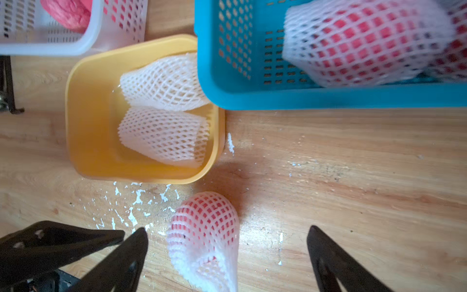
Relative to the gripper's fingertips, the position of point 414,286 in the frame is lower.
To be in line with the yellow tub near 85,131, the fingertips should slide 23.6 cm to the left.
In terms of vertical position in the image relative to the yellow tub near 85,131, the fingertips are further down.
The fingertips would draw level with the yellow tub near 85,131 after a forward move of 18.2 cm.
